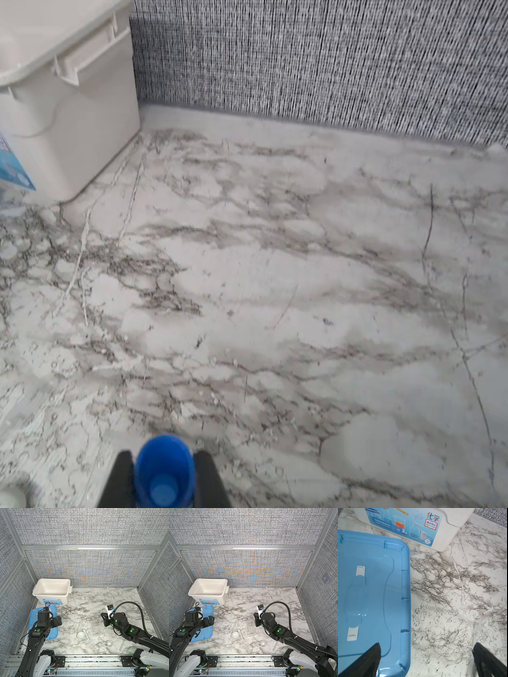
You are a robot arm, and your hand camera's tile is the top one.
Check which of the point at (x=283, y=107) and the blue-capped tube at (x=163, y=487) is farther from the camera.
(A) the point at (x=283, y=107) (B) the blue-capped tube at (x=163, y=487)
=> A
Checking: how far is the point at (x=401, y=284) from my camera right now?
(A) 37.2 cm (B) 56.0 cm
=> A
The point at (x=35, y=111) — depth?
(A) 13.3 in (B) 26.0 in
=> A
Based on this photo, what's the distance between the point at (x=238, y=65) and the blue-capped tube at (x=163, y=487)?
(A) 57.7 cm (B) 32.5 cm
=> A
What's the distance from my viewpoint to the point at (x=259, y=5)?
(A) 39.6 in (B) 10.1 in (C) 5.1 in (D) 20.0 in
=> D
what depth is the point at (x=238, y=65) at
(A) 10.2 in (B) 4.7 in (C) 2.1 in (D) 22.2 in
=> D
